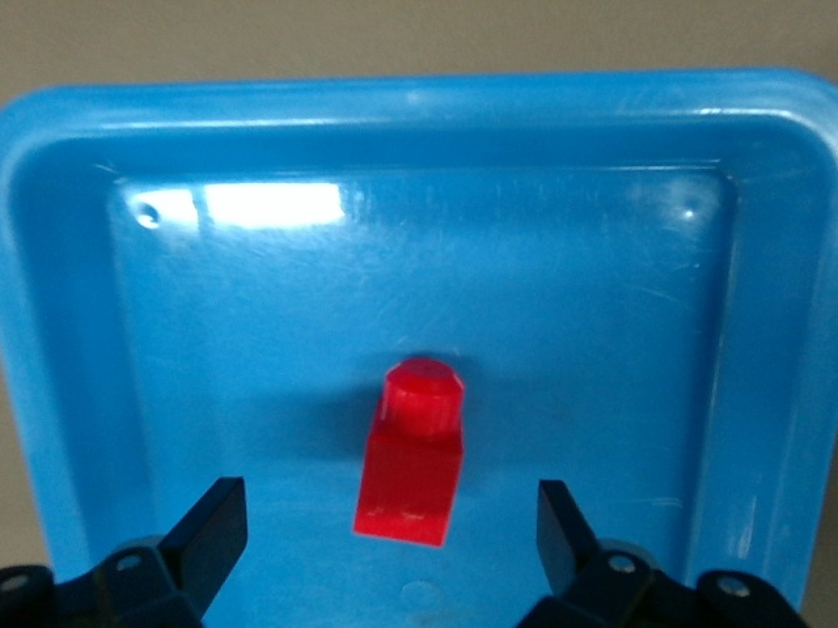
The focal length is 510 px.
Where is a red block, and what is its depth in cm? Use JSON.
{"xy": [409, 458], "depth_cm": 17.1}
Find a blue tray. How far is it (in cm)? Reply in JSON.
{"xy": [79, 262], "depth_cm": 17.0}
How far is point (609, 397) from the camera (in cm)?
19.2
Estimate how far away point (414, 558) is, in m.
0.21
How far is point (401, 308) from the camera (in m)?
0.19
